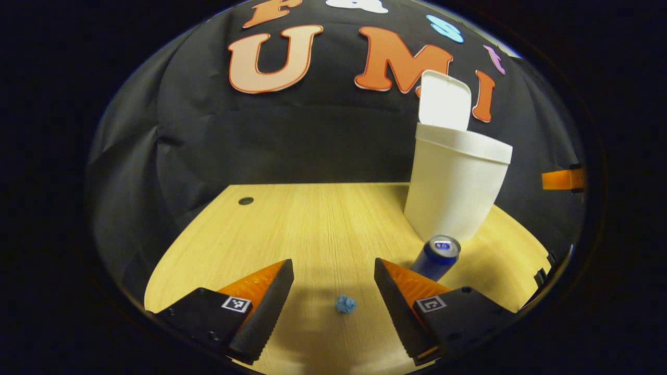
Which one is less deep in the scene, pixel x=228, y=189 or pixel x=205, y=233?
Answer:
pixel x=205, y=233
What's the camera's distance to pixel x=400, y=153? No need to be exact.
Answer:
576 mm
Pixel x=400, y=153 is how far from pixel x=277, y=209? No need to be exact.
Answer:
483 mm
